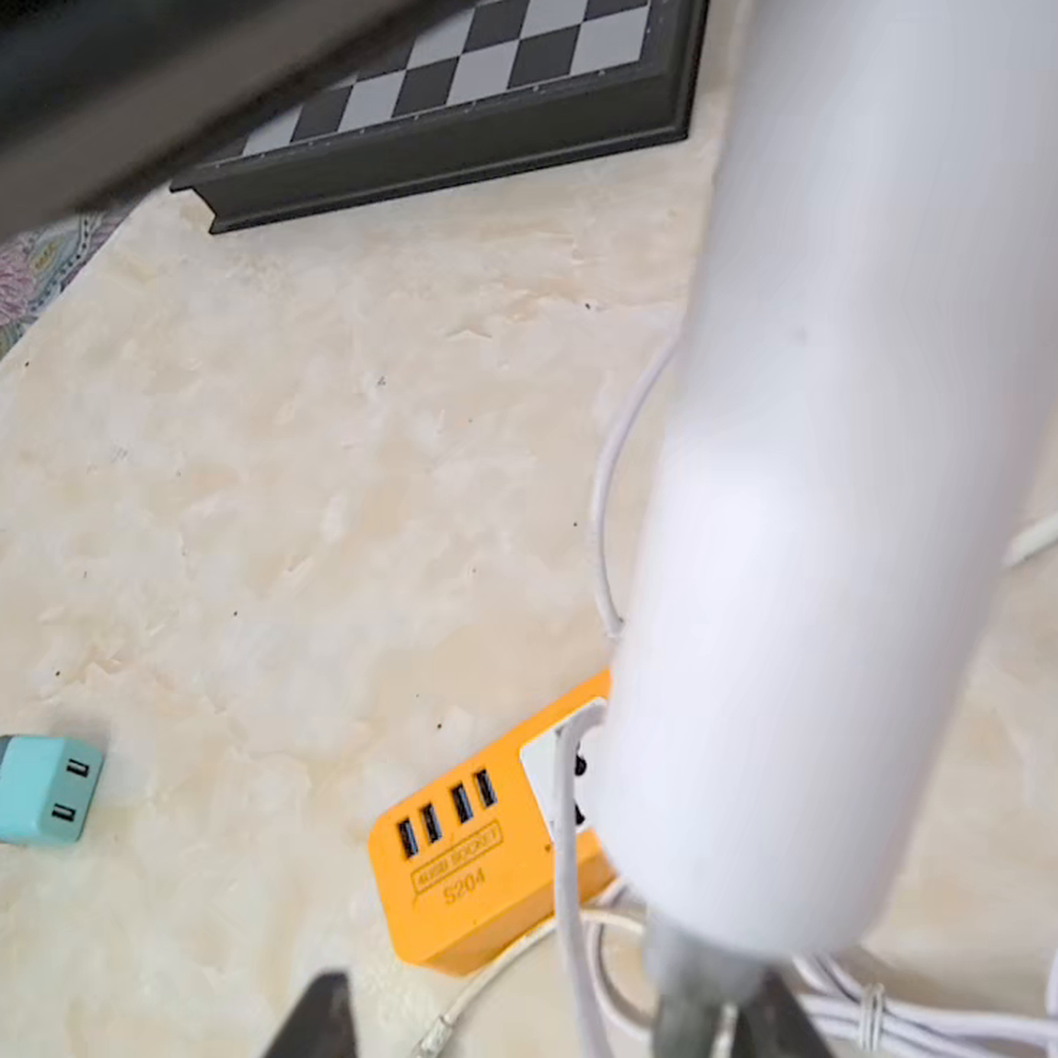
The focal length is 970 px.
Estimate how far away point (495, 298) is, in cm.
47.6
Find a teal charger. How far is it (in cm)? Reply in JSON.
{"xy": [38, 782], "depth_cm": 42.0}
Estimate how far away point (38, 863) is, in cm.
43.1
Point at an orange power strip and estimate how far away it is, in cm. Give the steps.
Pixel: (461, 849)
Opposite edges: (468, 761), (551, 890)
Size in pixels = sqrt((551 - 468)^2 + (890 - 761)^2) = 153 px
True size: about 4.9 cm
Depth = focal length * true size / size in pixels = 970 * 4.9 / 153 = 31.1 cm
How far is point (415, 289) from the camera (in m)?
0.505
